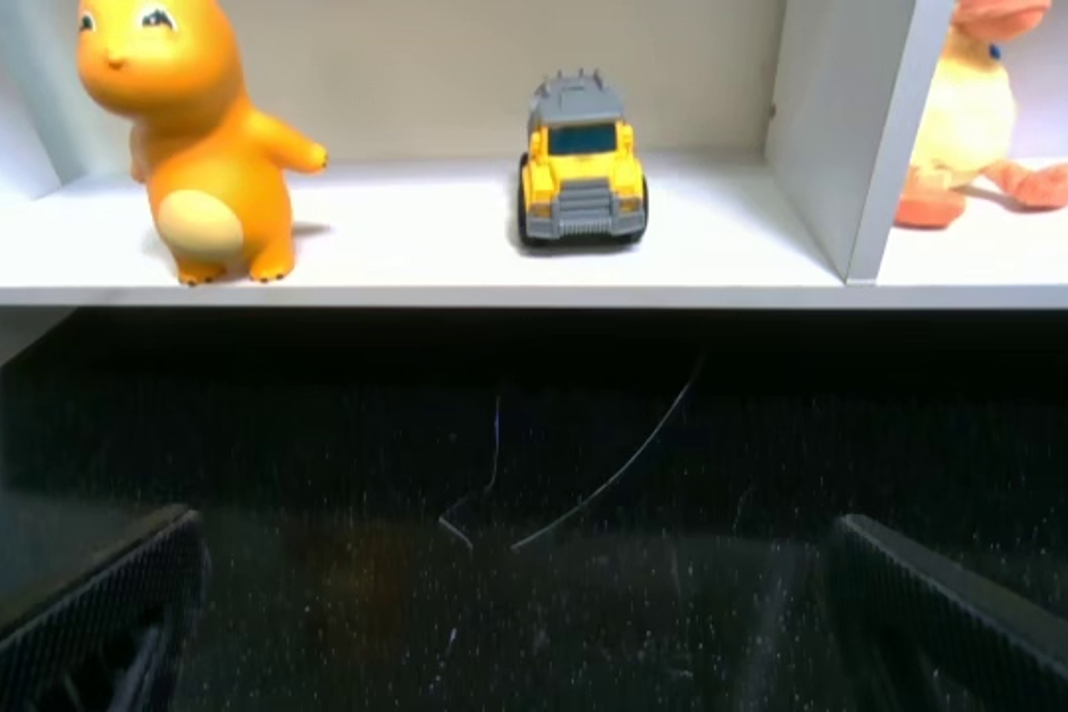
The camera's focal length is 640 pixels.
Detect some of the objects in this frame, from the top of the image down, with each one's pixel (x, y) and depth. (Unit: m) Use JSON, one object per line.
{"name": "orange dinosaur toy", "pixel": [210, 165], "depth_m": 0.289}
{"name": "yellow toy truck", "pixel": [582, 178], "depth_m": 0.300}

